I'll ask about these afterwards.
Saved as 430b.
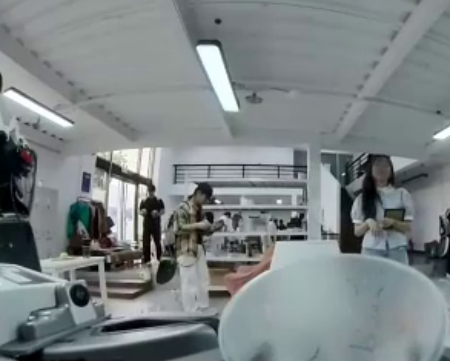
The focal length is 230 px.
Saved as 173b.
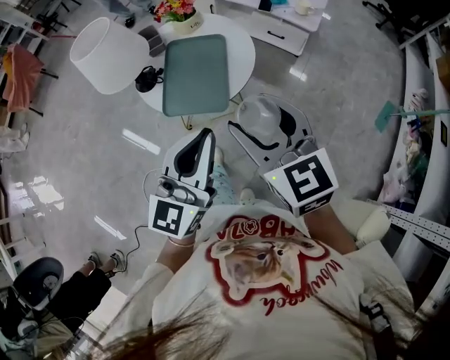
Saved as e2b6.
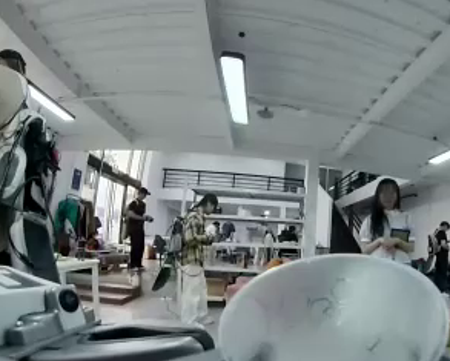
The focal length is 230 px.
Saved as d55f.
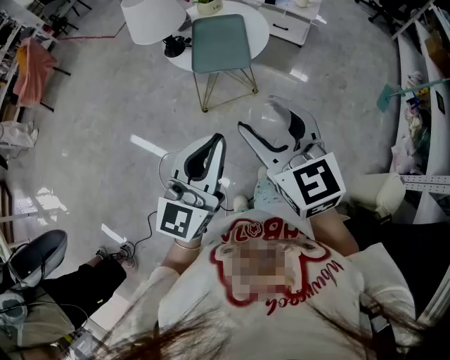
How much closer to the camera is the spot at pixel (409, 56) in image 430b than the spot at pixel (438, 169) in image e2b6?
1.79 metres
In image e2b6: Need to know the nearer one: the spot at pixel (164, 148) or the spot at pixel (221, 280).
the spot at pixel (221, 280)
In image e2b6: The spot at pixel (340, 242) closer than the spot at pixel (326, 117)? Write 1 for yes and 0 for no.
0
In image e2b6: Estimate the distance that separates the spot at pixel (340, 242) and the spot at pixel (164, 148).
5.00 metres
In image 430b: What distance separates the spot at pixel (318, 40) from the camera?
2.19 metres
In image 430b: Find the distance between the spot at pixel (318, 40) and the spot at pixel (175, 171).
8.21 metres
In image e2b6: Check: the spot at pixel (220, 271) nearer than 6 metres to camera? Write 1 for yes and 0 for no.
1
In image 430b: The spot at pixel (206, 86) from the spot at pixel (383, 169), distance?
2.62 metres
